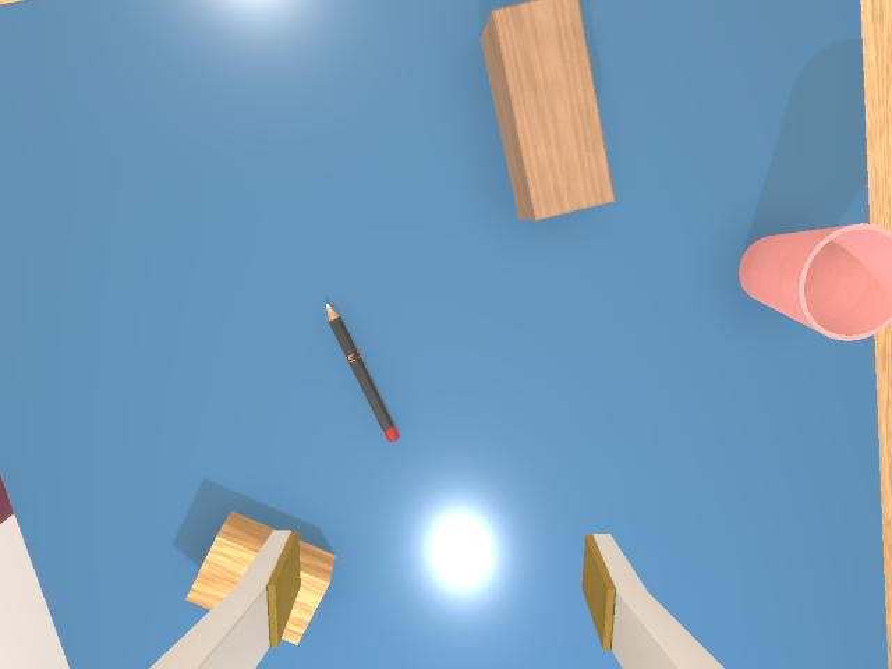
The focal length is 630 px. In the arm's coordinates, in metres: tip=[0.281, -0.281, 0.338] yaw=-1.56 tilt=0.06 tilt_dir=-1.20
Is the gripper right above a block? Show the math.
Block: pixel (547, 108)
Where the gripper would land: (419, 323)
Offset right in the picture ≈ 0.072 m
Offset up in the picture ≈ 0.139 m
Picture right, in the arm's axes = (cos(yaw), sin(yaw)) = (cos(-1.56), sin(-1.56)) = (0.011, -1.000)
Picture up, in the arm's axes = (-sin(yaw), cos(yaw)) = (1.000, 0.011)
Move = offset right * picture right + offset up * picture up = 0.072 * (0.011, -1.000) + 0.139 * (1.000, 0.011) = (0.140, -0.070) m
Target = tip + move = (0.281, -0.281) + (0.140, -0.070) = (0.421, -0.351) m
Length of the move = sqrt(0.140^2 + (-0.070)^2) = 0.157 m
Lined up (within 0.02 m)? 0.157 >= 0.02, so no
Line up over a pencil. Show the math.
Pencil: pixel (363, 375)
Where the gripper would land: (419, 323)
Offset right in the picture ≈ -0.040 m
Offset up in the picture ≈ -0.037 m
Picture right, in the arm's axes = (cos(yaw), sin(yaw)) = (cos(-1.56), sin(-1.56)) = (0.011, -1.000)
Picture up, in the arm's axes = (-sin(yaw), cos(yaw)) = (1.000, 0.011)
Move = offset right * picture right + offset up * picture up = -0.040 * (0.011, -1.000) + (-0.037) * (1.000, 0.011) = (-0.037, 0.040) m
Target = tip + move = (0.281, -0.281) + (-0.037, 0.040) = (0.244, -0.241) m
Length of the move = sqrt((-0.037)^2 + 0.040^2) = 0.054 m
Lined up to begin with (within 0.02 m)? 0.054 >= 0.02, so no
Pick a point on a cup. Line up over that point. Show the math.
Cup: pixel (832, 278)
Where the gripper would land: (419, 323)
Offset right in the picture ≈ 0.279 m
Offset up in the picture ≈ 0.039 m
Picture right, in the arm's axes = (cos(yaw), sin(yaw)) = (cos(-1.56), sin(-1.56)) = (0.011, -1.000)
Picture up, in the arm's axes = (-sin(yaw), cos(yaw)) = (1.000, 0.011)
Move = offset right * picture right + offset up * picture up = 0.279 * (0.011, -1.000) + 0.039 * (1.000, 0.011) = (0.042, -0.279) m
Target = tip + move = (0.281, -0.281) + (0.042, -0.279) = (0.323, -0.560) m
Length of the move = sqrt(0.042^2 + (-0.279)^2) = 0.282 m
Lined up to begin with (within 0.02 m)? 0.282 >= 0.02, so no
